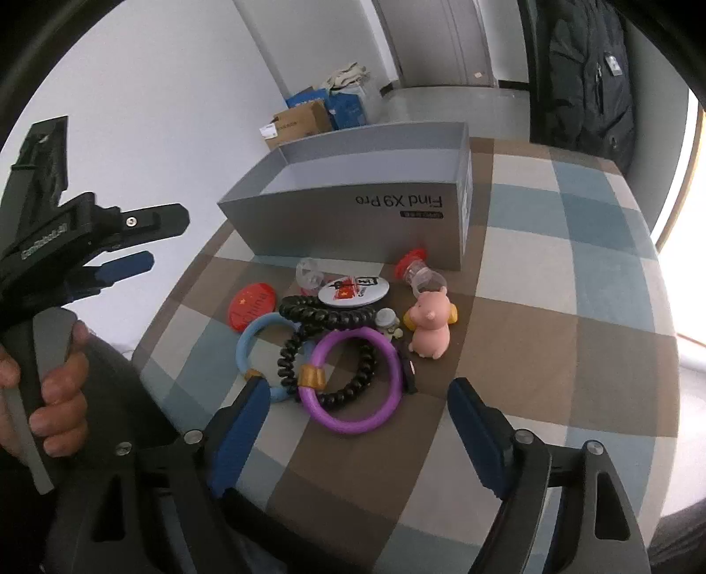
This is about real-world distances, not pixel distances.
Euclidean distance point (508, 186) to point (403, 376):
18.2 cm
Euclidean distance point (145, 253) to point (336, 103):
127.1 cm
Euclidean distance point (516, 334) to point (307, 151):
22.9 cm
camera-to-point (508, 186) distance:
18.9 cm
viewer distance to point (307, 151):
22.3 cm
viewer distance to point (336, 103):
103.8 cm
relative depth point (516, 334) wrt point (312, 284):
-4.6 cm
